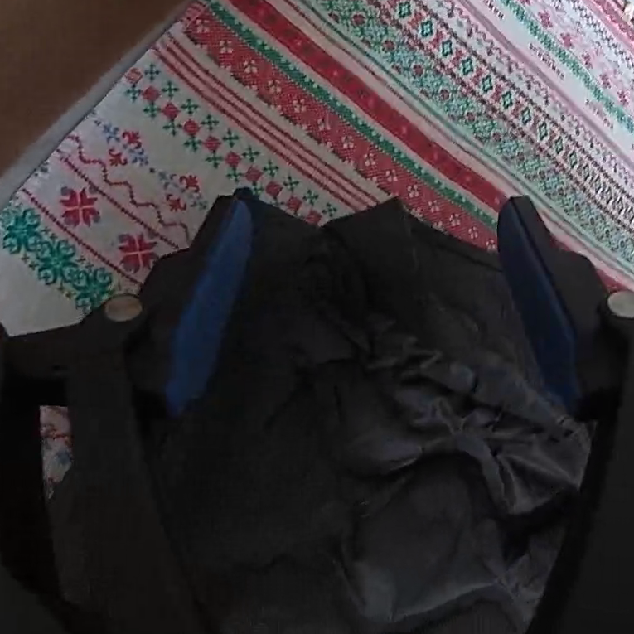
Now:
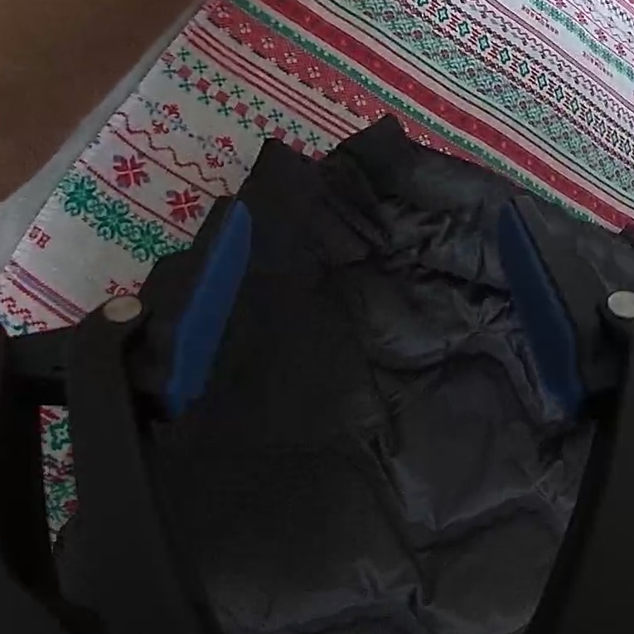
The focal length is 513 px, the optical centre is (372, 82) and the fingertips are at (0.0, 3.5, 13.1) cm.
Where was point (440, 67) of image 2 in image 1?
[438, 109]
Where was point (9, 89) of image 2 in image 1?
out of view
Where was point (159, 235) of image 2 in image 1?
[107, 285]
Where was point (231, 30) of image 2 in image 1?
[210, 48]
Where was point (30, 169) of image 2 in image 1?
out of view
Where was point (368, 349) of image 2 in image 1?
[338, 458]
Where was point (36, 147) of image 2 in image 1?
out of view
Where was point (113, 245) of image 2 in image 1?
[55, 291]
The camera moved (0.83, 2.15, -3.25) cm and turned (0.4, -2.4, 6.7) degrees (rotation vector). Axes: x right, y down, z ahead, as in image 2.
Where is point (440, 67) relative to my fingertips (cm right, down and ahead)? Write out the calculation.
Same point in image 1: (438, 109)
Lens distortion: small
Without the rotation = (438, 109) rotated by (-0.4, 2.4, -6.7) degrees = (463, 104)
Shift in y = 104 - 67 = 37 px
Pixels from centre = 104 - 82 = 22 px
Depth = (focal length * move down - pixels from centre * move ahead) / shift = (513 * 2.15 - 22 * (-3.25)) / 37 = (1102.95 - (-71.5)) / 37 = 1174.45 / 37 = 31.7 cm
Right of the camera = (x - centre x) * depth / focal length = (440 - 372) * 31.7 / 513 = 4.2 cm
Down from the camera = (y - centre y) * depth / focal length = (67 - 82) * 31.7 / 513 = -0.9 cm
Offset = (right, down, depth) - fingertips = (4.2, -0.9, 31.7) - (0.0, 3.5, 13.1) = (4.2, -4.4, 18.6) cm
Between the fingers? no
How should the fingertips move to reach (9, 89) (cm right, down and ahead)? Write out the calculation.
Same point in image 1: out of view, so can't triangulate
Estimated depth: about 13.6 cm
Right of the camera: about -11.8 cm
Down from the camera: about 0.2 cm
Offset = (right, down, depth) - fingertips = (-11.8, 0.2, 13.6) - (0.0, 3.5, 13.1) = (-11.8, -3.3, 0.5) cm
Between the fingers? no
